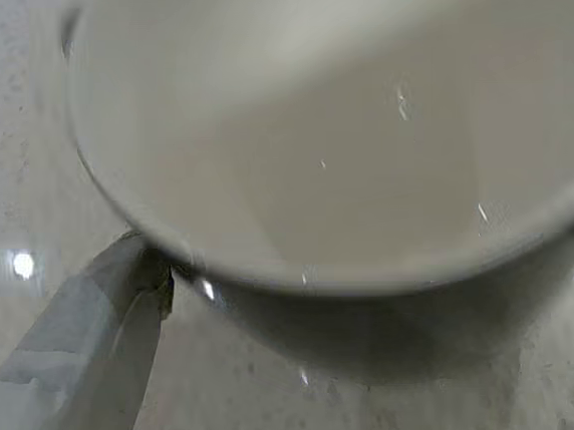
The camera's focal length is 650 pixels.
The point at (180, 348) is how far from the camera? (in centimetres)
18.3
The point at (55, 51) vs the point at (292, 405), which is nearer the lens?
point at (292, 405)
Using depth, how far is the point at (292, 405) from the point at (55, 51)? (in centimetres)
16.7
